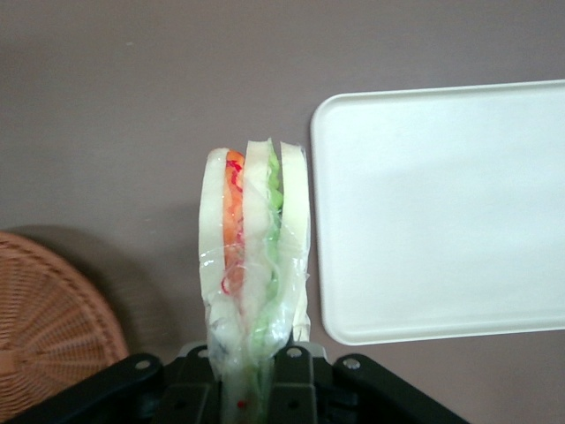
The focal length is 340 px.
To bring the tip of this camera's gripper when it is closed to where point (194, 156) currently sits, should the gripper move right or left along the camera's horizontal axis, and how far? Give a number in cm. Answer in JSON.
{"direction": "left", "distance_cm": 8.3}

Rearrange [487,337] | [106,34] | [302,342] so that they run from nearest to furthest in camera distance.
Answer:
[302,342] → [106,34] → [487,337]

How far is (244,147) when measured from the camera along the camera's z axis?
1.185 feet

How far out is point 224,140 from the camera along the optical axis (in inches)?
14.21

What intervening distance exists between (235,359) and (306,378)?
26 millimetres

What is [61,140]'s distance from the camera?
35.9 cm

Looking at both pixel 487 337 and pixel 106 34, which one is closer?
pixel 106 34

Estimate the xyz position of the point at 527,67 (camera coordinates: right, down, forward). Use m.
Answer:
(0.254, -0.156, 0.357)

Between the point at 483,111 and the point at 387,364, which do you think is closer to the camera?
the point at 483,111

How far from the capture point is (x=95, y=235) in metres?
0.37

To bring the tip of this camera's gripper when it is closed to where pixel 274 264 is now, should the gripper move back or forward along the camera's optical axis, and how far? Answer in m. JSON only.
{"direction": "back", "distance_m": 0.028}

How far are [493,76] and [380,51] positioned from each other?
4.81 inches

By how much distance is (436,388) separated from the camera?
15.16 inches

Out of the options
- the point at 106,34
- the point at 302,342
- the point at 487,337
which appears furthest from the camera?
the point at 487,337

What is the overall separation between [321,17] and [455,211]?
249 mm

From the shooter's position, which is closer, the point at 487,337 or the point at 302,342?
the point at 302,342

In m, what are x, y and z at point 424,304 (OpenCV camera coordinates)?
(0.153, 0.096, 0.374)

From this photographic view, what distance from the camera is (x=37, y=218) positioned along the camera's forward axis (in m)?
0.36

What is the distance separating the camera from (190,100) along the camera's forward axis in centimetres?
35.7

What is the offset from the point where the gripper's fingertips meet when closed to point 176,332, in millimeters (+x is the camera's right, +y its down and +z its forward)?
(-108, 75, 213)

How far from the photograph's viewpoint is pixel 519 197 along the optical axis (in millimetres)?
367

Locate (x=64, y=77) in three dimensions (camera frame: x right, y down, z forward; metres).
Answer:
(-0.229, -0.145, 0.354)

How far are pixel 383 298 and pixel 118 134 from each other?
333 millimetres

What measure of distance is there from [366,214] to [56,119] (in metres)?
0.34

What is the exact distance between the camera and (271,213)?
0.15 meters

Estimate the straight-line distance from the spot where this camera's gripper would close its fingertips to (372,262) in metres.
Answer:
0.23

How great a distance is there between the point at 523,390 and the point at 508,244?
0.17 m
